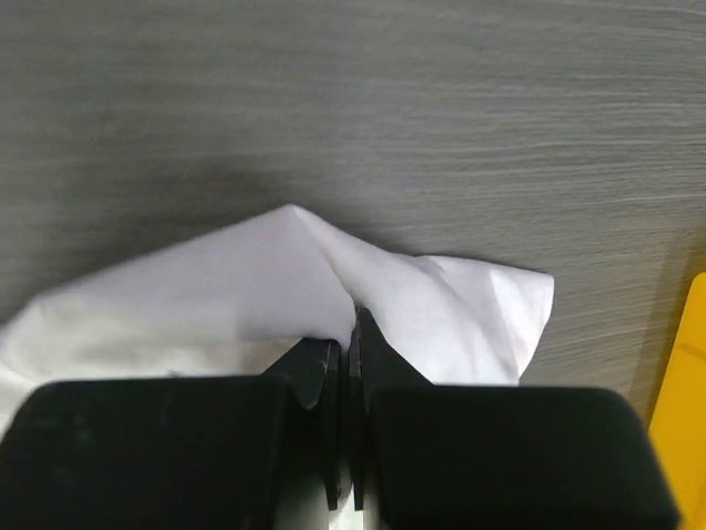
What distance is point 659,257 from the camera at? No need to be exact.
27 cm
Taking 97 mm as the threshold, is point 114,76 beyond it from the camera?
yes
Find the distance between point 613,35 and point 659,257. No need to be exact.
14 cm
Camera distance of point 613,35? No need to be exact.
21 cm
